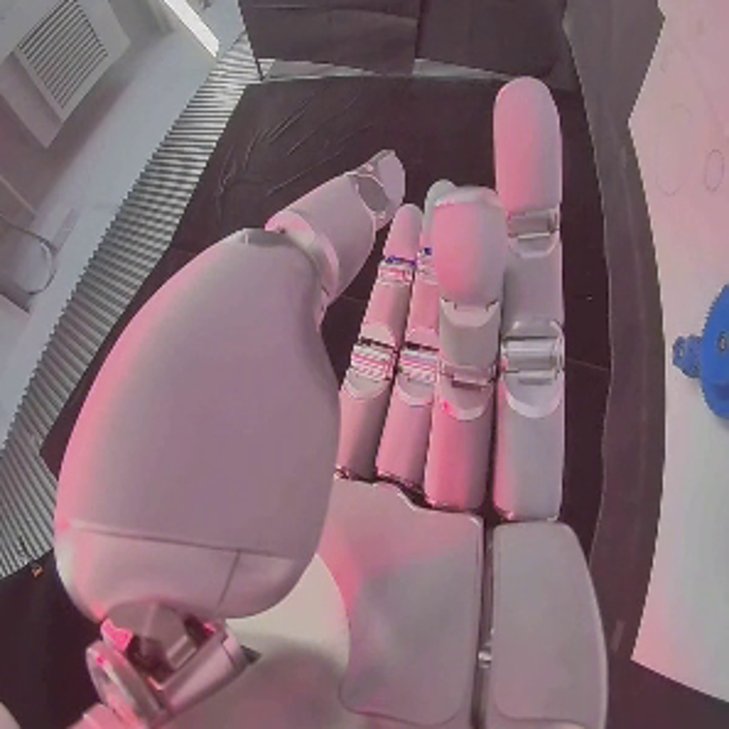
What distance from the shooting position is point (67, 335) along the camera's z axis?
1.095 m

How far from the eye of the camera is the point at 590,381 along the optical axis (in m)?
0.775

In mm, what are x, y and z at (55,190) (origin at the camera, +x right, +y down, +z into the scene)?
(-1868, -776, 1319)

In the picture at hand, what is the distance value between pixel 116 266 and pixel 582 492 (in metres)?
1.787

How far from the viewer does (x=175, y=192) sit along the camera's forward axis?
4.115 ft

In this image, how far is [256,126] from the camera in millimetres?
1197

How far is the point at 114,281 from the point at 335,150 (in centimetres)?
105.6

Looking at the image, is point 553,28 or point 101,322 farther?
point 101,322

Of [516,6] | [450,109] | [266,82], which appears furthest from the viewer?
[266,82]

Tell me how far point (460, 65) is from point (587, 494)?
3.796ft

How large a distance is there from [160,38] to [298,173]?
1882 millimetres

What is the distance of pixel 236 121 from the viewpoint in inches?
48.85

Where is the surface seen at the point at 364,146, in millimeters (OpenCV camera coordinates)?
(14, -586, 1026)

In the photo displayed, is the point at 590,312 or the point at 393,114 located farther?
the point at 393,114

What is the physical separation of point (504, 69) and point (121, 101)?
2203 millimetres

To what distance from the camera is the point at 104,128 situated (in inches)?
55.41

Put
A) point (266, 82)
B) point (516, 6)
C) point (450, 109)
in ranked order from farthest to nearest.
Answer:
point (266, 82)
point (450, 109)
point (516, 6)

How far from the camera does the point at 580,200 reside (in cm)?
86.5

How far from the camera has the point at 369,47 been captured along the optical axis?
3.338ft

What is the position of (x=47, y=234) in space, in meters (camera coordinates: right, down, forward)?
(-1.759, -0.508, 1.243)

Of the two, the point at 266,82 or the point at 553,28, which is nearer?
the point at 553,28

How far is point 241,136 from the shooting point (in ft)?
3.945

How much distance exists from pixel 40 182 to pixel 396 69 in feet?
7.041
